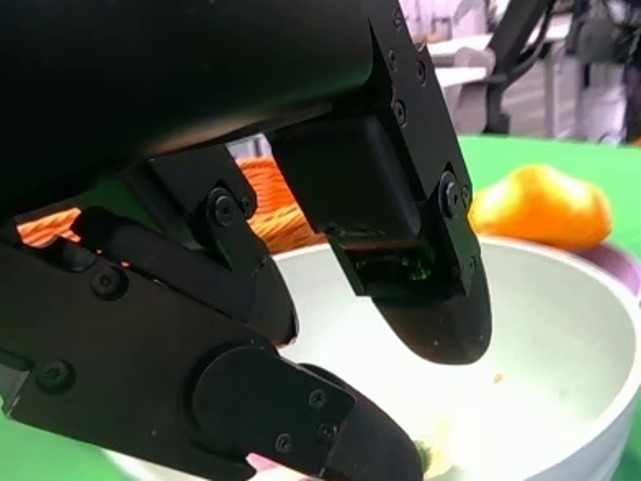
Question: Estimate how far from the lens the surface at x=504, y=427 is.
Answer: About 280 mm.

Question: Can you tell me which is farther away, the surface at x=179, y=342 or the surface at x=617, y=123?
Answer: The surface at x=617, y=123.

Question: How far back from the lens is the surface at x=620, y=341?
Answer: About 228 mm.

Question: How far is the surface at x=617, y=123 away from the surface at x=620, y=341?
Answer: About 2700 mm.

Question: Which has more distance from the camera: the surface at x=203, y=97 or the surface at x=556, y=404?
Answer: The surface at x=556, y=404.

Question: Compute the norm of the vector from the surface at x=203, y=97 to the surface at x=504, y=427.
Answer: About 252 mm.

Question: What's the camera's distance to the surface at x=290, y=233?
Answer: About 414 mm.

